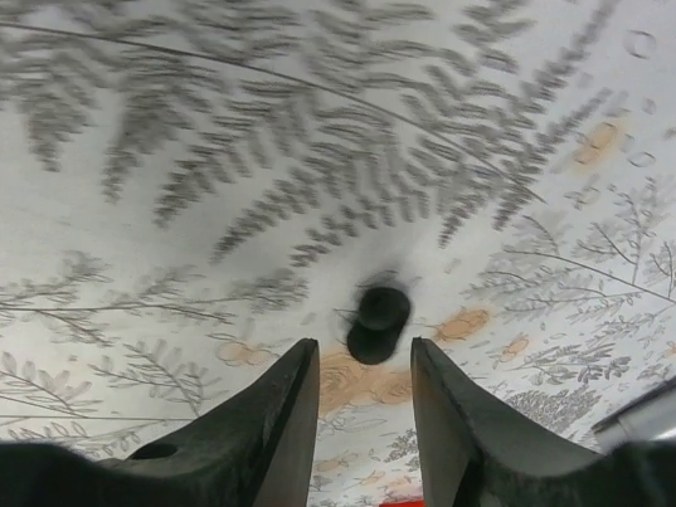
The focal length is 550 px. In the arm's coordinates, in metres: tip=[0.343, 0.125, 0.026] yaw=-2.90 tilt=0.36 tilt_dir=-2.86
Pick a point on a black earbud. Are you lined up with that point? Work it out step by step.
Black earbud: pixel (383, 315)
Spot straight below the gripper: (338, 292)
Error right in the picture ~ 0.013 m
Error up in the picture ~ -0.014 m
Picture right, in the arm's axes = (cos(yaw), sin(yaw)) = (cos(-2.90), sin(-2.90)) = (-0.971, -0.239)
Picture up, in the arm's axes = (-sin(yaw), cos(yaw)) = (0.239, -0.971)
Move = error right * picture right + error up * picture up = 0.013 * (-0.971, -0.239) + (-0.014) * (0.239, -0.971) = (-0.016, 0.010) m
Goal = tip + move = (0.343, 0.125) + (-0.016, 0.010) = (0.327, 0.135) m
Distance to move = sqrt((-0.016)**2 + 0.010**2) = 0.019 m
Lined up (within 0.02 m)? 0.019 < 0.02, so yes
